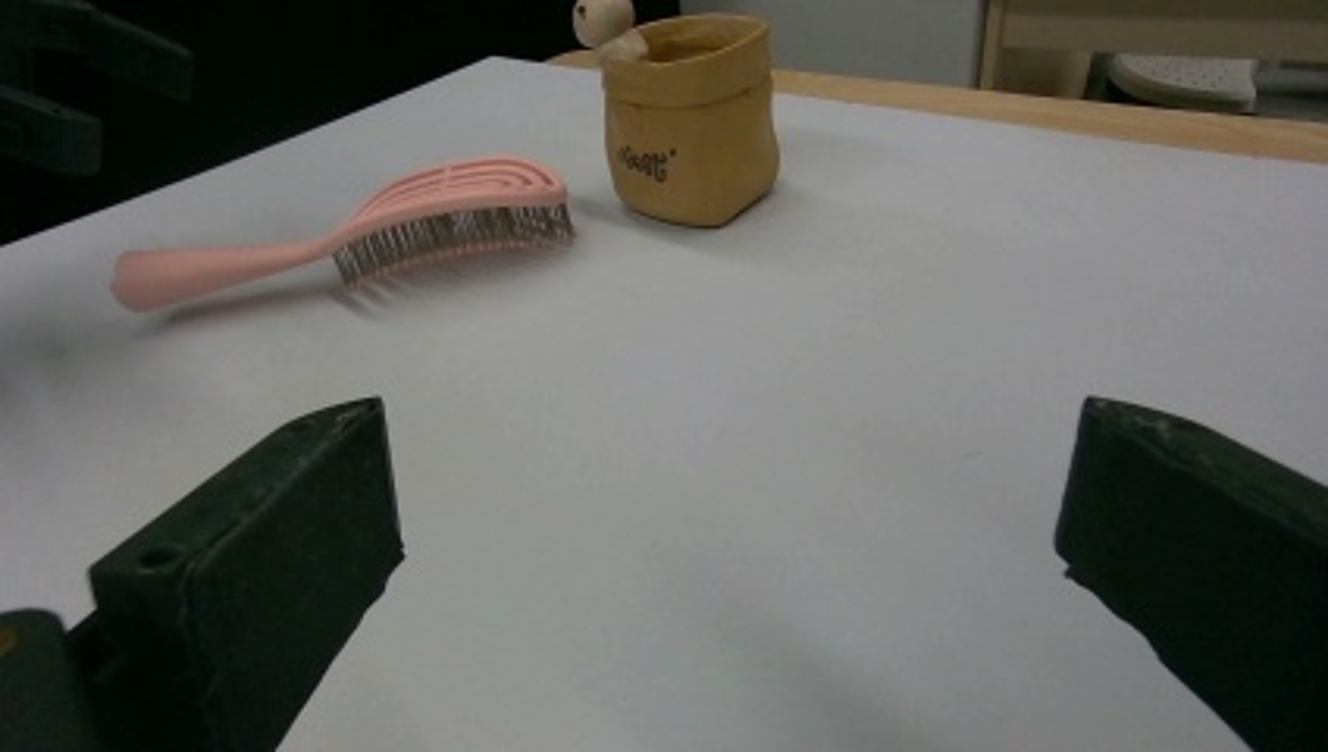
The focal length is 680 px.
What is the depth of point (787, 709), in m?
0.148
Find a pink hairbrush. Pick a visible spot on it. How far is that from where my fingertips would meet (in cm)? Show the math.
Where the fingertips would meet: at (716, 428), depth ~ 11.2 cm
Pink hairbrush: at (480, 205), depth ~ 31.9 cm
Forward = object depth - fingertip depth = 31.9 - 11.2 = 20.7 cm
Right of the fingertips ~ -9.4 cm
Down from the fingertips ~ -8.9 cm
Straight-line distance = sqrt(forward**2 + right**2 + down**2) = sqrt(20.7**2 + (-9.4)**2 + (-8.9)**2) = 24.4 cm
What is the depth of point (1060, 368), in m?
0.214
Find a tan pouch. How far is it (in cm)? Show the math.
Position in the image: (690, 123)
Edges: (607, 127), (769, 115)
Span in the image = sqrt((769 - 607)**2 + (127 - 115)**2) = 162 px
Actual span ~ 7.4 cm
Distance from the camera = focal length * actual span / span in the image = 680 * 7.4 / 162 = 31.1 cm
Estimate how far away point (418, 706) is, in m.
0.163
